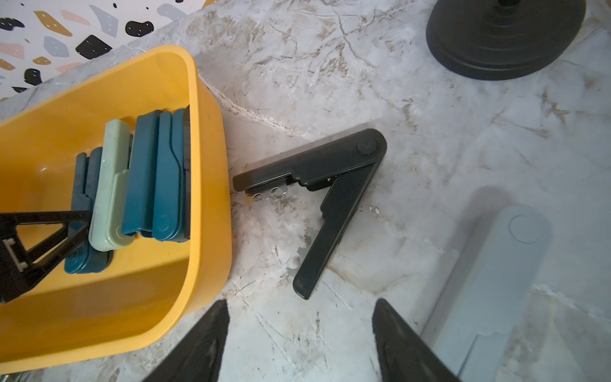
### Compute the depth of the spot at pixel x=443, y=45 in camera coordinates. (Unit: cm)
Roughly 20 cm

### Is it the case that the spot at pixel x=244, y=74 is closer to the camera than the spot at pixel x=359, y=315? (yes/no)
No

### What is the distance between the camera and the spot at pixel x=124, y=210? (Unit: cm)
Roughly 22 cm

